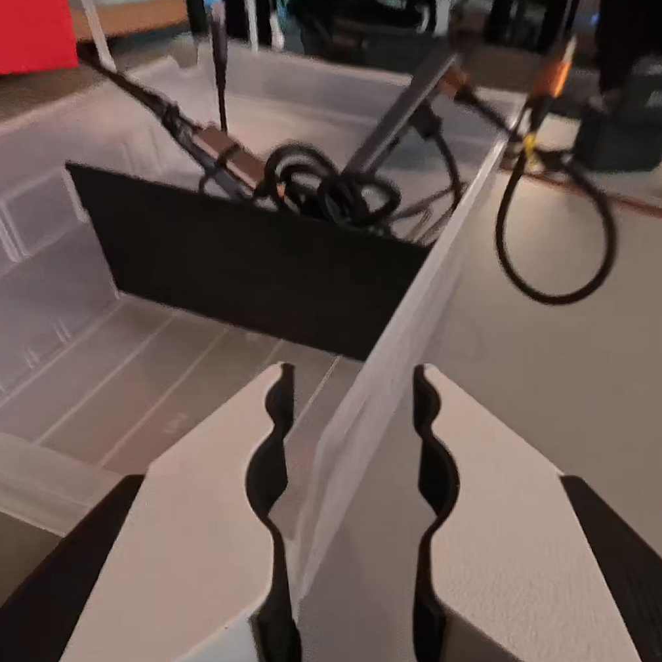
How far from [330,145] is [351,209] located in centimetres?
23.5

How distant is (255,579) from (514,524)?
0.041 m

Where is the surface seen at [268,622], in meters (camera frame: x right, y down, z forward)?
(-0.008, 0.040, 0.067)

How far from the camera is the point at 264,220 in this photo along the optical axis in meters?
0.254

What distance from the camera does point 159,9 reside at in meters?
0.813

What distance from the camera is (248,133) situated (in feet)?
1.483

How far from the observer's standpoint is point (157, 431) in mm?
254

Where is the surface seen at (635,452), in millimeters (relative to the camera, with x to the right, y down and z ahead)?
(149, 60, 244)

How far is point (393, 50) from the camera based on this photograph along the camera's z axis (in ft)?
1.644

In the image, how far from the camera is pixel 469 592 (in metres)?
0.067

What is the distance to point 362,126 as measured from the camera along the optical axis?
464 mm

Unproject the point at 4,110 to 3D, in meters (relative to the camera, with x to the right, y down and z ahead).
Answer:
(-0.327, -0.212, 0.596)

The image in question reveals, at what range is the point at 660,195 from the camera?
1.552 ft

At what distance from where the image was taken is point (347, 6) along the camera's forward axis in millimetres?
2455
